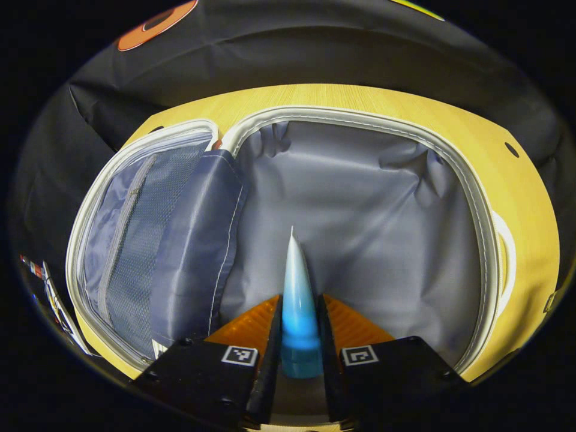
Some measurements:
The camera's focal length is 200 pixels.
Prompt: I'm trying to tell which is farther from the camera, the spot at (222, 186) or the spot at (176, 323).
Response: The spot at (222, 186).

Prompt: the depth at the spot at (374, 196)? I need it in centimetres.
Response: 17.1 cm.

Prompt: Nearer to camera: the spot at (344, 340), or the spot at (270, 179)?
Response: The spot at (344, 340).

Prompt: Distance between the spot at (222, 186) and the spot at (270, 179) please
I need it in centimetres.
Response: 6.4 cm.

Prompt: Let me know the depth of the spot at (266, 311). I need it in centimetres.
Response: 11.6 cm.

